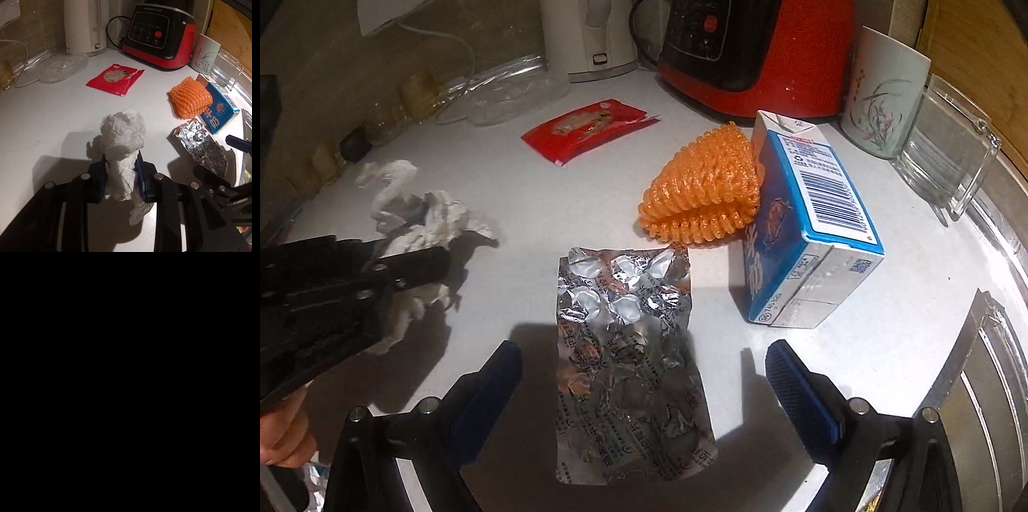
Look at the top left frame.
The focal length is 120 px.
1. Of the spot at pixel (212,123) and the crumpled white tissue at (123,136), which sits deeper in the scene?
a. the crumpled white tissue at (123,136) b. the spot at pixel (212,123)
b
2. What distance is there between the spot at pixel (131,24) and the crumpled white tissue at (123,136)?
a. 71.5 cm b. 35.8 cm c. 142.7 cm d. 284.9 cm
b
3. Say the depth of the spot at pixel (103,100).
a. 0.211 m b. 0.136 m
a
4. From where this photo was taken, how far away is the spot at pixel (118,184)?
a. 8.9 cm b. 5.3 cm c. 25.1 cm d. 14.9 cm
a
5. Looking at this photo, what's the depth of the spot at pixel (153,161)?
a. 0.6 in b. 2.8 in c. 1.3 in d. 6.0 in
d
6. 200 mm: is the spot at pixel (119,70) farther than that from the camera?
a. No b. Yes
b
